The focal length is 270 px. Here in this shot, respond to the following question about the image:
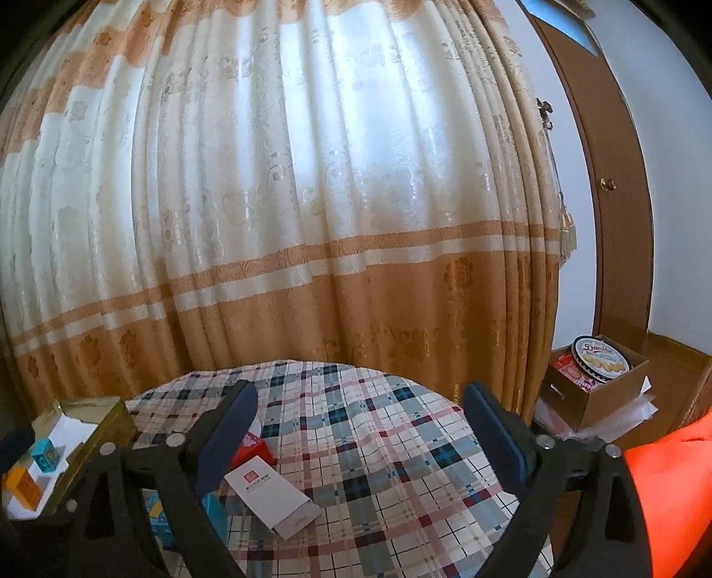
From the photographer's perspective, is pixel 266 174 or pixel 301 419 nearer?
pixel 301 419

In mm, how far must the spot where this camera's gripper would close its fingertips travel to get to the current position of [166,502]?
102

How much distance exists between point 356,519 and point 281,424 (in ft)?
0.530

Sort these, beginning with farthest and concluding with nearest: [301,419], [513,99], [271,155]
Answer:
[513,99]
[271,155]
[301,419]

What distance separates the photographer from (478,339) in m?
0.624

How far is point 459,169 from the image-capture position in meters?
0.533

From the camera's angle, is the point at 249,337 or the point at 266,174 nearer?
the point at 266,174

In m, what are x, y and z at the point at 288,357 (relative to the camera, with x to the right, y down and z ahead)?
(-0.131, 0.095, 0.489)

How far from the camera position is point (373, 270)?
0.574 meters

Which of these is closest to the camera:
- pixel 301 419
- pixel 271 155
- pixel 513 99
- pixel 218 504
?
pixel 218 504

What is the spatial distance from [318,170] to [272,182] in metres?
0.108

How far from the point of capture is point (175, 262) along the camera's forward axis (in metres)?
0.438

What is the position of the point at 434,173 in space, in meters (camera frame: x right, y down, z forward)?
(0.171, -0.299, 0.548)

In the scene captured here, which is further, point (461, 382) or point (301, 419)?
point (461, 382)

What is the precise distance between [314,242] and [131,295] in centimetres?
45.1

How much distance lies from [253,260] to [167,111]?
0.401 meters

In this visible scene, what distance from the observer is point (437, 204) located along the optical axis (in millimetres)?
565

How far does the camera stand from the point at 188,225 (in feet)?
1.387

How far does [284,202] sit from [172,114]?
13.81 inches

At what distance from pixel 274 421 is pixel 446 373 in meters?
0.497

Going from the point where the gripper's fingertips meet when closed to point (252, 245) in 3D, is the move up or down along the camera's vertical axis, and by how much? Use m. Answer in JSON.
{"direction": "up", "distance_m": 0.146}

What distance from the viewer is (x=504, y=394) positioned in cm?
61.0

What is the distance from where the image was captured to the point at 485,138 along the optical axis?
1.534ft

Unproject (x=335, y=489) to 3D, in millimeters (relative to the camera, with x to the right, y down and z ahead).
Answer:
(-20, 154, 192)

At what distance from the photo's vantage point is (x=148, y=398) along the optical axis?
1.104ft

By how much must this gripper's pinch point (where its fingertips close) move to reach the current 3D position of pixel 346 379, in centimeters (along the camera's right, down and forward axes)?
(-1.8, 6.3, 23.2)

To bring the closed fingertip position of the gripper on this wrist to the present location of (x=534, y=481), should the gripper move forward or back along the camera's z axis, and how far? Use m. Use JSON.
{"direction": "back", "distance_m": 0.080}
